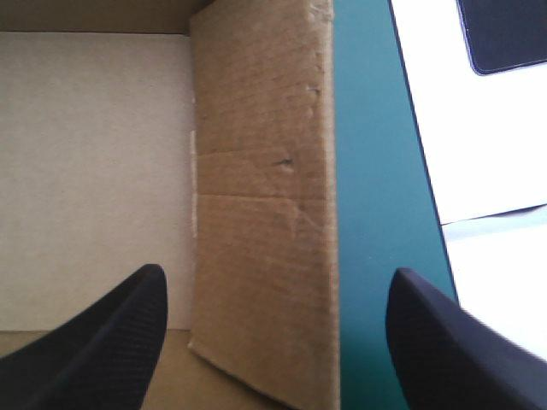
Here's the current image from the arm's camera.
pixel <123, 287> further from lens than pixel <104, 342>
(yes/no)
yes
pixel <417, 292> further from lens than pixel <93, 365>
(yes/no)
yes
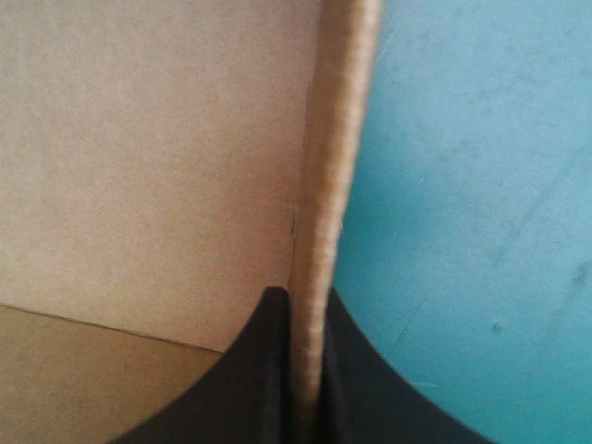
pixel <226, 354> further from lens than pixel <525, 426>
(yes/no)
no
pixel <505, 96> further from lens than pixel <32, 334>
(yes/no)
no
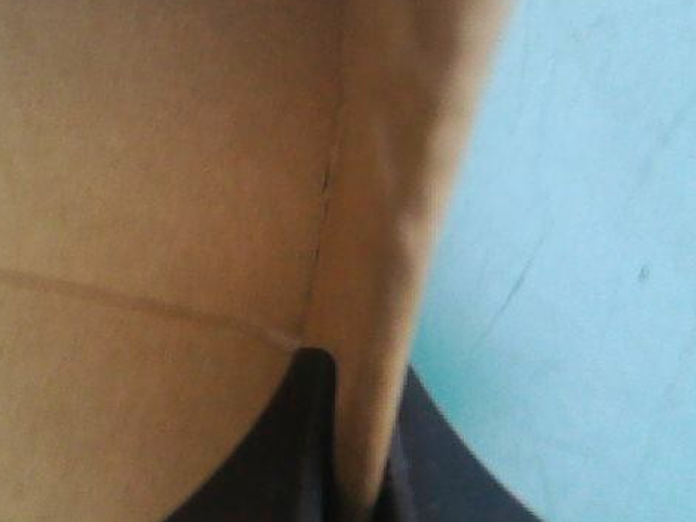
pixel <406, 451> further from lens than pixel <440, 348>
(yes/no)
no
